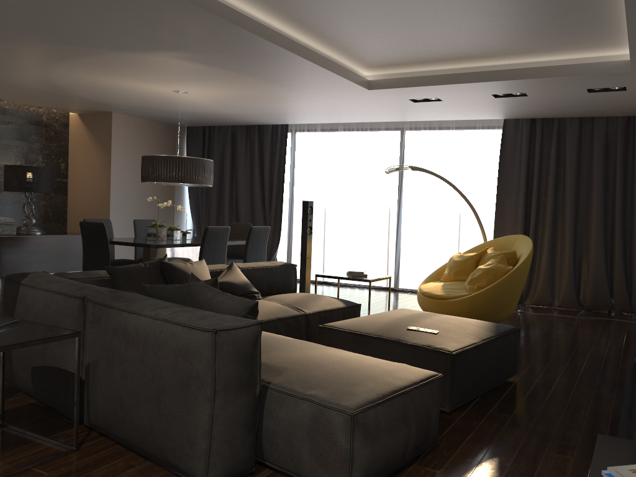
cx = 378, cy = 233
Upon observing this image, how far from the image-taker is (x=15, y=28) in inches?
169

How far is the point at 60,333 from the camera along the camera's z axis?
8.14 feet

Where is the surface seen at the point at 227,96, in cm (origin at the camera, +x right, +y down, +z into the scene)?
(-181, -164, 657)

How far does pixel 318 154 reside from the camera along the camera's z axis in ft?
28.8

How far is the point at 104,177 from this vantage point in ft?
26.6

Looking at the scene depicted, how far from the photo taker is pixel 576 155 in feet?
23.1

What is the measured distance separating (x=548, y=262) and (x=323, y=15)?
14.9ft

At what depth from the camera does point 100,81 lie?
602cm

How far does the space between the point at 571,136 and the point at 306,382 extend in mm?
5753

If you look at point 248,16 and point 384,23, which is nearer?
point 248,16

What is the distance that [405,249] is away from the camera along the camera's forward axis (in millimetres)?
8329

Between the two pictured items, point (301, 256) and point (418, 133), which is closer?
point (301, 256)

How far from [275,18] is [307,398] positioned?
3.22m

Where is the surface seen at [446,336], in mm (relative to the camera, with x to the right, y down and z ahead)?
(430, 653, 3454)

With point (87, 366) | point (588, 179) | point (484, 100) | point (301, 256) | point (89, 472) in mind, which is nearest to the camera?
point (89, 472)

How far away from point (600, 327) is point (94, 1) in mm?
5690

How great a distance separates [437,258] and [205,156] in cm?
432

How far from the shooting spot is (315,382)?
243 centimetres

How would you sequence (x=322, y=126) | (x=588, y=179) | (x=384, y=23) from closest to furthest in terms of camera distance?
1. (x=384, y=23)
2. (x=588, y=179)
3. (x=322, y=126)

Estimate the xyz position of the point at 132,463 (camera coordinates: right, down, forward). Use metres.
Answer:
(-1.10, 1.03, 2.45)

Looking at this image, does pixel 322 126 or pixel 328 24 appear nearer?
pixel 328 24

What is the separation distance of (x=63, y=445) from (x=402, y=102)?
498 cm

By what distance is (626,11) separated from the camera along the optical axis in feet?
11.3
